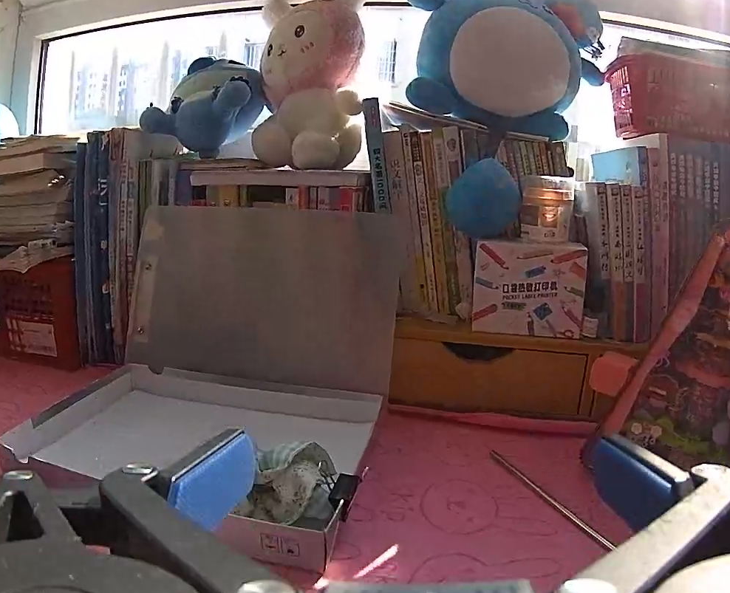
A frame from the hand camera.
The 3D distance between the surface at [347, 236] and the surface at [408, 433] comes to 21.0 cm.
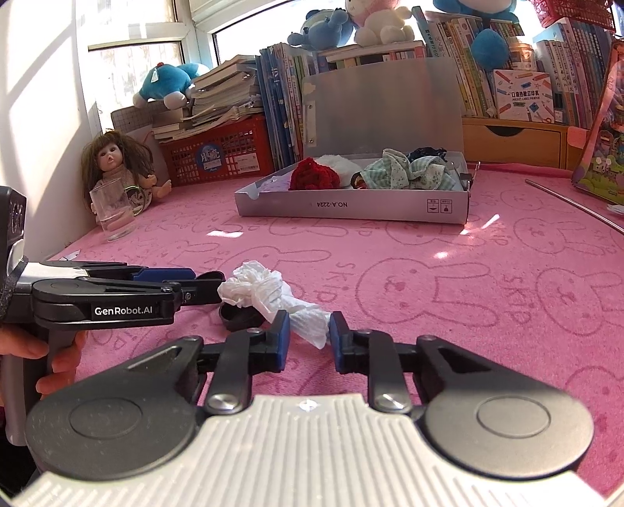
The 3D distance between the surface at [124, 107] and the surface at [402, 261] comes to 85.6 cm.
